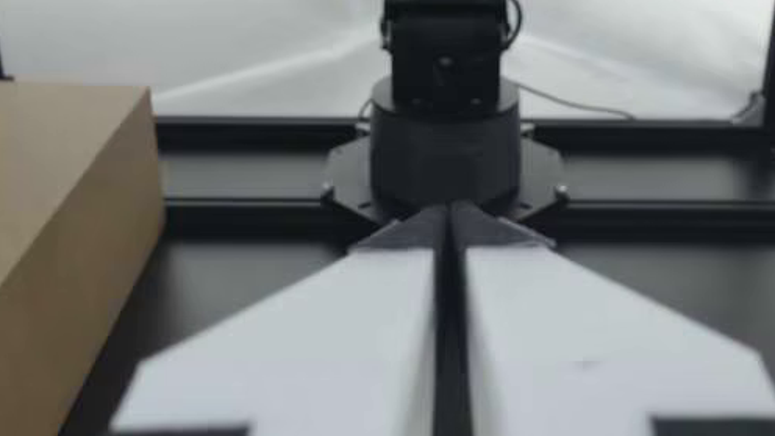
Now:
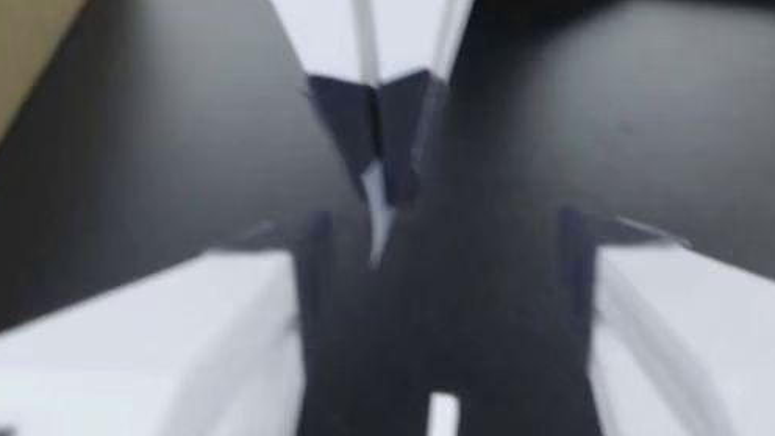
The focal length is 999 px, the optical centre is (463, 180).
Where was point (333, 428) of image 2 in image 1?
out of view
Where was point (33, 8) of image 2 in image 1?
[95, 296]
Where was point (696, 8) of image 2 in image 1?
[613, 248]
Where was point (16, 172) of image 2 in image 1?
[86, 422]
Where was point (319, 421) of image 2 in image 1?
out of view
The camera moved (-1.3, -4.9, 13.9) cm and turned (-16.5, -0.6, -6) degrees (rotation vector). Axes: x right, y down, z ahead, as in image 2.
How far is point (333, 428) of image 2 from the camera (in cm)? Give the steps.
In image 1: out of view, so can't triangulate
Estimated depth ≈ 37.3 cm
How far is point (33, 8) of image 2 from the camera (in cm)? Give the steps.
In image 1: (95, 296)
Lens distortion: small
With the camera's turn undone = (95, 296) rotated by (16.5, 0.6, 6) degrees = (107, -33)
Shift in x = 107 - 33 = 74 px
Pixels from centre = 107 - 463 = -356 px
Depth = (focal length * move right - pixels from centre * move ahead) / shift = (999 * (-1.3) - (-356) * 13.9) / 74 = (-1298.7 - (-4948.4)) / 74 = 3649.7 / 74 = 49.3 cm
